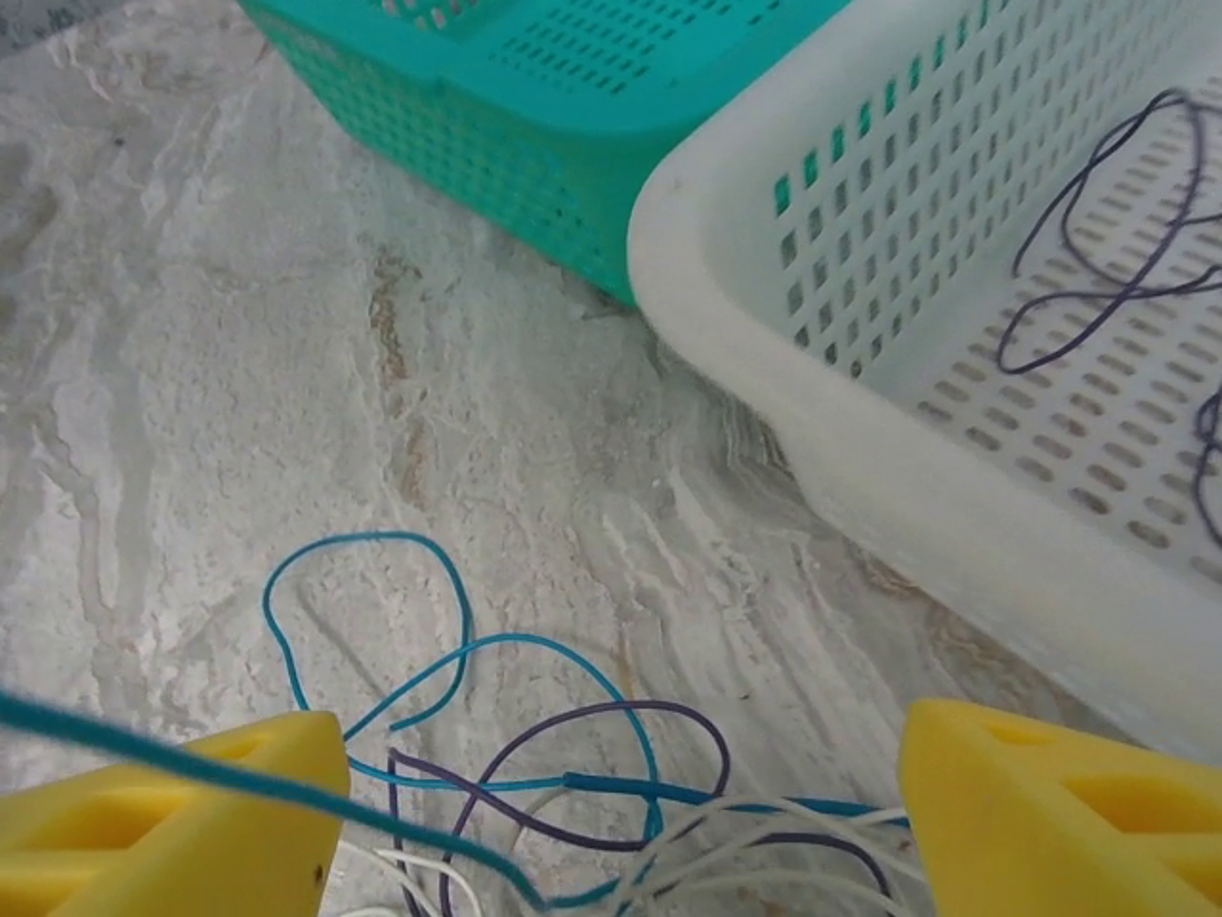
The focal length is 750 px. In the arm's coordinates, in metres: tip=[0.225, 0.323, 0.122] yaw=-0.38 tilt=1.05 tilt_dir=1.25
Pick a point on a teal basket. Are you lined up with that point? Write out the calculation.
Teal basket: pixel (537, 109)
Going straight down, the gripper lands at: (671, 849)
Error right in the image: about -0.014 m
Error up in the image: about 0.129 m
Image right, in the arm's axes = (cos(yaw), sin(yaw)) = (cos(-0.38), sin(-0.38)) = (0.929, -0.371)
Image up, in the arm's axes = (-sin(yaw), cos(yaw)) = (0.371, 0.929)
Move = error right * image right + error up * image up = -0.014 * (0.929, -0.371) + 0.129 * (0.371, 0.929) = (0.035, 0.125) m
New position = tip + move = (0.225, 0.323) + (0.035, 0.125) = (0.260, 0.448) m
Distance to move = sqrt(0.035^2 + 0.125^2) = 0.130 m
Lined up (within 0.02 m)? 0.130 >= 0.02, so no
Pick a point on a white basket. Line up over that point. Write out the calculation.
White basket: pixel (825, 243)
Going straight down, the gripper lands at: (671, 849)
Error right in the image: about 0.049 m
Error up in the image: about 0.120 m
Image right, in the arm's axes = (cos(yaw), sin(yaw)) = (cos(-0.38), sin(-0.38)) = (0.929, -0.371)
Image up, in the arm's axes = (-sin(yaw), cos(yaw)) = (0.371, 0.929)
Move = error right * image right + error up * image up = 0.049 * (0.929, -0.371) + 0.120 * (0.371, 0.929) = (0.090, 0.093) m
New position = tip + move = (0.225, 0.323) + (0.090, 0.093) = (0.315, 0.416) m
Distance to move = sqrt(0.090^2 + 0.093^2) = 0.129 m
Already lined up (within 0.02 m)? 0.129 >= 0.02, so no
